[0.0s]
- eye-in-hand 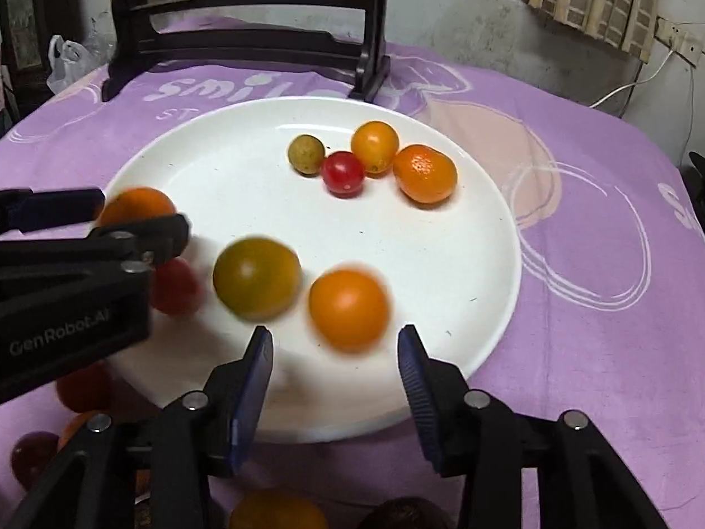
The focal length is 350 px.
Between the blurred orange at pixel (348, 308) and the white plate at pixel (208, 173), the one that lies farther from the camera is the white plate.
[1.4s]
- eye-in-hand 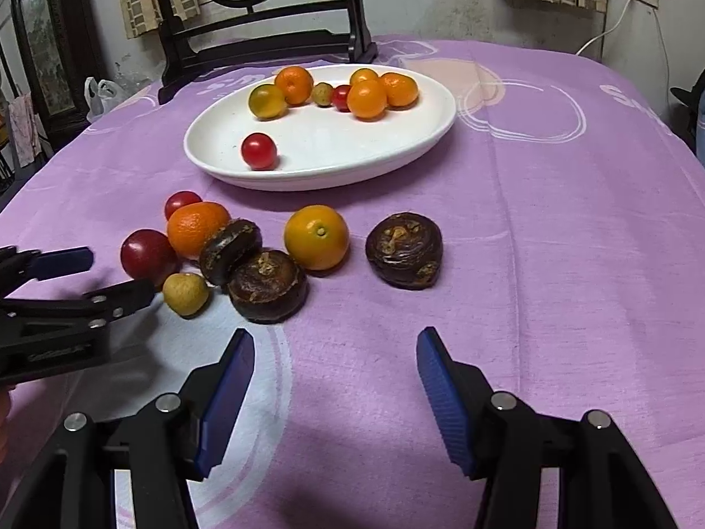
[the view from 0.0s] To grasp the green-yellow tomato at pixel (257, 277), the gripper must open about four centimetres.
